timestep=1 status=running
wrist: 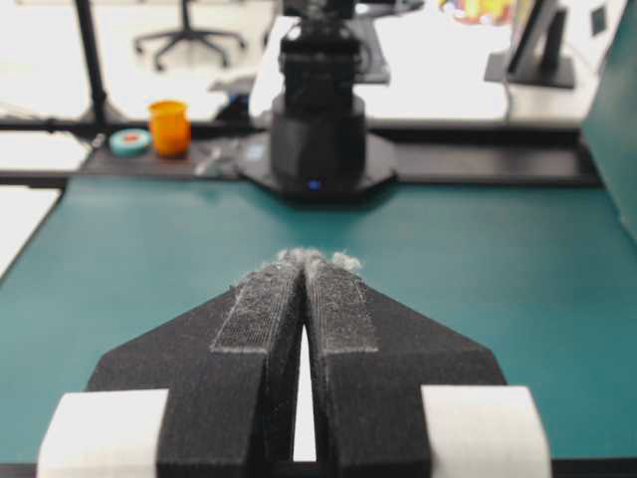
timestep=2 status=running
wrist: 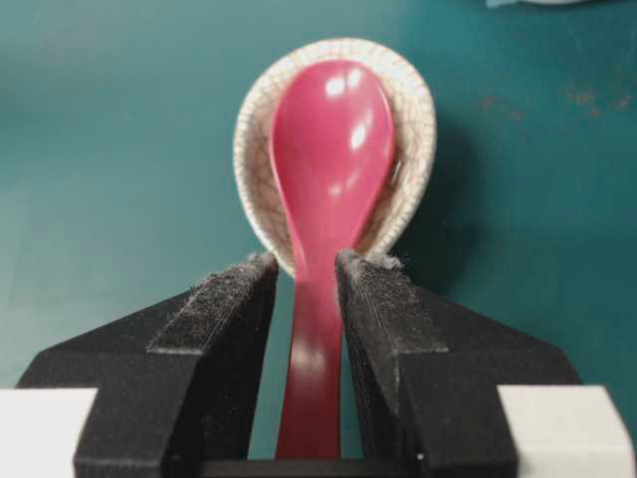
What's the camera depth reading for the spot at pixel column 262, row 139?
20.0 cm or so.
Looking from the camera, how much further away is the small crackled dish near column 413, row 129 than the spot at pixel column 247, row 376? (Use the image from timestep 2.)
Just about 6.3 cm.
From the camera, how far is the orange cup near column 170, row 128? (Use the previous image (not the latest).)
It's 97.8 cm away.
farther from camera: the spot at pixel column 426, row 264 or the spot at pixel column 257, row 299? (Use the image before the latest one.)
It would be the spot at pixel column 426, row 264.
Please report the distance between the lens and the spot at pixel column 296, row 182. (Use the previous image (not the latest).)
Approximately 86.9 cm.
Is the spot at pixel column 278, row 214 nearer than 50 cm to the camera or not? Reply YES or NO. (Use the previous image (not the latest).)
NO
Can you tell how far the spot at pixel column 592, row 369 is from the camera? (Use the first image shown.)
Roughly 55.4 cm from the viewpoint.
